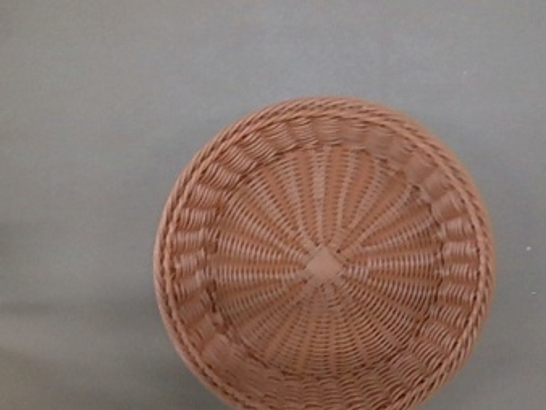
- the basket at (x=323, y=265) camera range: 58.7 centimeters
- viewer distance to point (x=525, y=363): 59.0 centimeters
- range to point (x=525, y=399): 59.2 centimeters
- distance the basket at (x=323, y=265) to point (x=367, y=230): 5.2 centimeters
- point (x=102, y=294) camera distance: 60.9 centimeters
- direct distance point (x=525, y=399)–point (x=226, y=315): 30.2 centimeters
